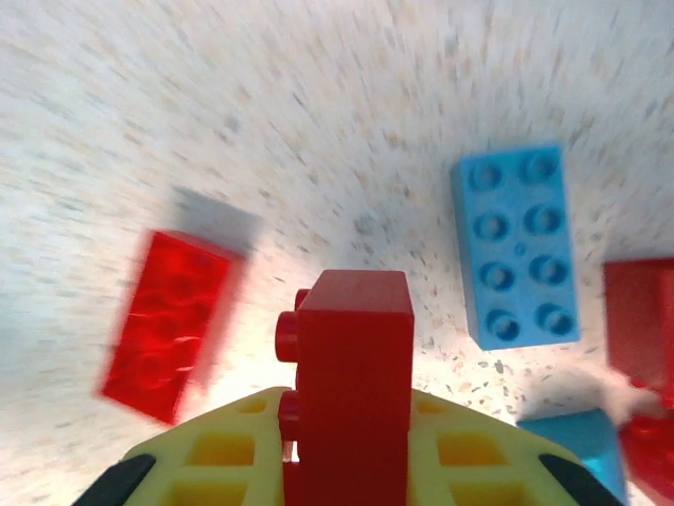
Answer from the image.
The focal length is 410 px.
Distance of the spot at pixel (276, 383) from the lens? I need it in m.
0.162 meters
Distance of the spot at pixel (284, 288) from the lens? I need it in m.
0.159 meters
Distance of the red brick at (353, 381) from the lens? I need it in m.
0.064 meters
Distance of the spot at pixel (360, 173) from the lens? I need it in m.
0.154 meters
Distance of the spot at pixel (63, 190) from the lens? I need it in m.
0.167 meters
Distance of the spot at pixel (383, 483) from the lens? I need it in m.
0.067 meters
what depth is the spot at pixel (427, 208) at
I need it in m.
0.152 meters
